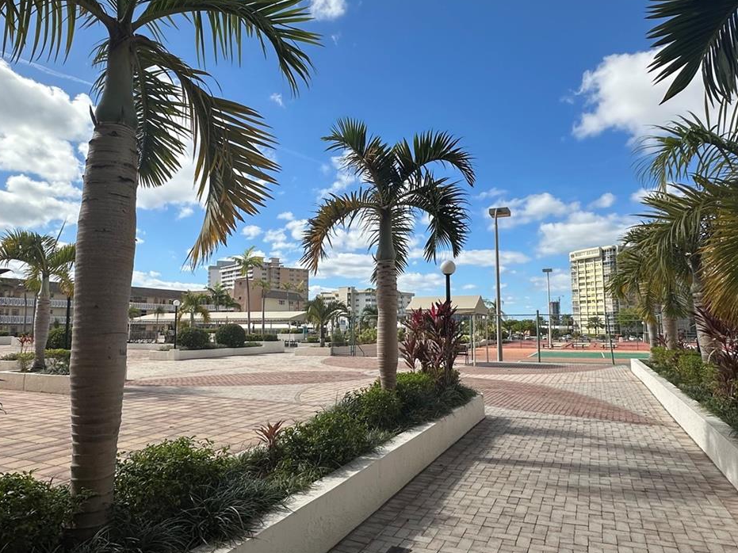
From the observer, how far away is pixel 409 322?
410 inches

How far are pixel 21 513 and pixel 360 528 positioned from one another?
2.88 meters

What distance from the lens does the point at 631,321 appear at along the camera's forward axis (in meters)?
47.6

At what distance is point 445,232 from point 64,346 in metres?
17.6

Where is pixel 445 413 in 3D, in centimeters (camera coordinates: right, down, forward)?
(110, 202, 748)

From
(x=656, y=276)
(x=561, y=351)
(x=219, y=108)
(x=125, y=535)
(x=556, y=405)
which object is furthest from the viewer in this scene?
(x=561, y=351)

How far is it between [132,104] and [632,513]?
18.3 feet

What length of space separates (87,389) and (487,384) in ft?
44.0

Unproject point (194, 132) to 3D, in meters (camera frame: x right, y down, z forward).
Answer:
(-1.41, -1.15, 4.04)

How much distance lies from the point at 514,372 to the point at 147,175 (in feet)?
54.5

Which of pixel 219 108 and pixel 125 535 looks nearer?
pixel 125 535

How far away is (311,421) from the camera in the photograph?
549 cm

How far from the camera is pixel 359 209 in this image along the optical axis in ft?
25.9

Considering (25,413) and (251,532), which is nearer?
(251,532)

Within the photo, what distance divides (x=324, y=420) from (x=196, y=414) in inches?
186

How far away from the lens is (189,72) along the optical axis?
12.5 feet

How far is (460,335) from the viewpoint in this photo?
9.84 meters

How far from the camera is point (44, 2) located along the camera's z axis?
3.05 metres

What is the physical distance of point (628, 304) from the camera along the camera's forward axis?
66.5ft

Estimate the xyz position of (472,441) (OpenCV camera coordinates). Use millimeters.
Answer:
(1586, 2547, 7884)

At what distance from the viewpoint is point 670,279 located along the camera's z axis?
8.16 m

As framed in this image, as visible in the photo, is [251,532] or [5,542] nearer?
[5,542]

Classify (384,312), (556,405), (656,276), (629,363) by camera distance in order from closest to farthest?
1. (384,312)
2. (656,276)
3. (556,405)
4. (629,363)
